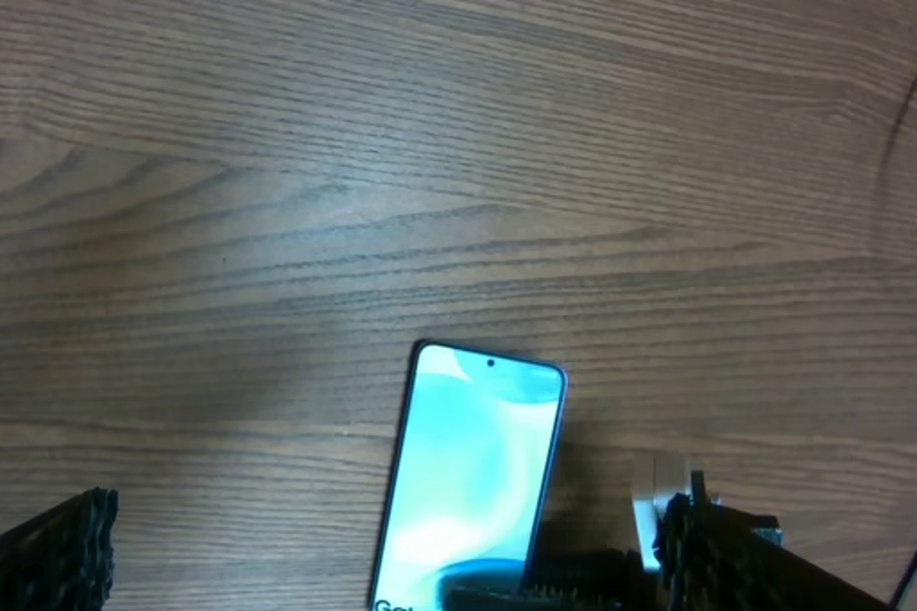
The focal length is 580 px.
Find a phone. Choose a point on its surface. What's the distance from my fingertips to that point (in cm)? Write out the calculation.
Where the fingertips would meet: pixel (387, 530), depth ≈ 9.5 cm
Phone: pixel (482, 414), depth ≈ 30.4 cm
Ahead = object depth - fingertip depth = 30.4 - 9.5 = 20.9 cm
Right of the fingertips ≈ 4.7 cm
Down from the fingertips ≈ 1.4 cm
Total distance = sqrt(ahead^2 + right^2 + down^2) = sqrt(20.9^2 + 4.7^2 + 1.4^2) = 21.5 cm
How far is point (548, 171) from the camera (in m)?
0.307
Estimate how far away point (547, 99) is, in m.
0.301
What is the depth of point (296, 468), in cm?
29.3
